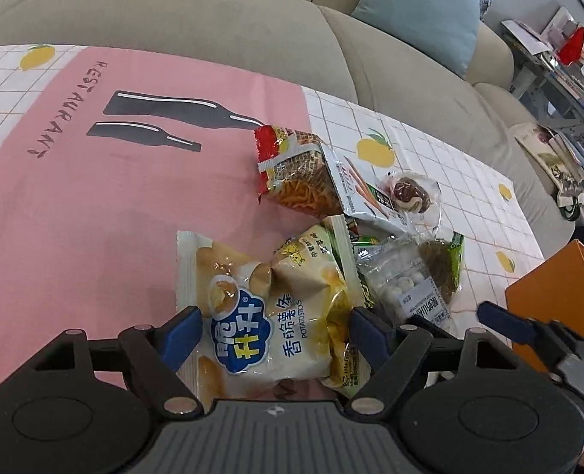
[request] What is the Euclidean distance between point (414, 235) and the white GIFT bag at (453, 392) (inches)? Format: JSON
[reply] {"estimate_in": null}
